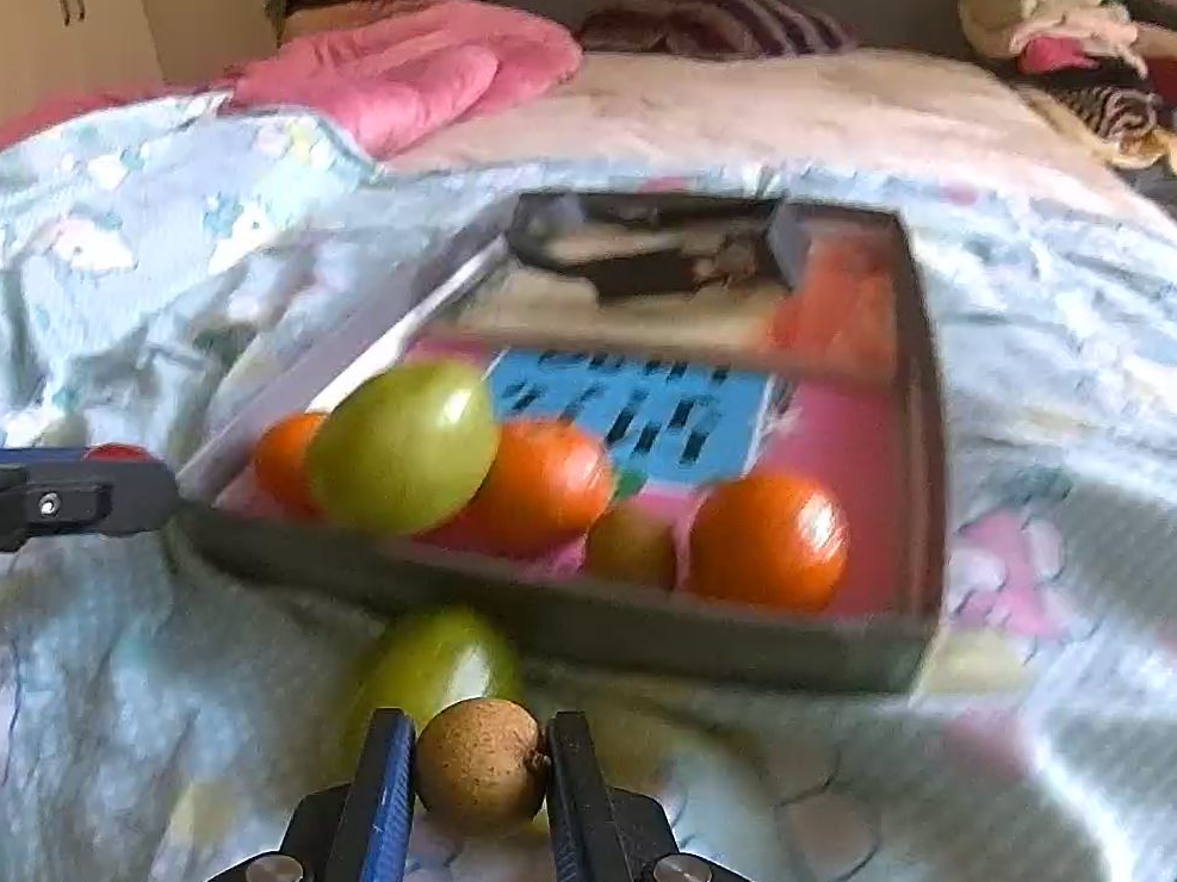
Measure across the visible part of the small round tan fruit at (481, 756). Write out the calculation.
Actual size ≈ 2.3 cm
Edge pixels: (481, 697), (481, 836)
Size in pixels = 836 − 697 = 139 px
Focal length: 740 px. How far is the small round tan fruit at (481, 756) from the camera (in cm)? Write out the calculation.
Depth = focal length × actual size / size in pixels = 740 × 2.3 / 139 = 12.2 cm
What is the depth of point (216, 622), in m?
0.218
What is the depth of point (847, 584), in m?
0.183
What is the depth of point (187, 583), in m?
0.231
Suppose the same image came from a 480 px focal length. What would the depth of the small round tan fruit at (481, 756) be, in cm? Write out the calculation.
Depth = focal length × actual size / size in pixels = 480 × 2.3 / 139 = 7.9 cm
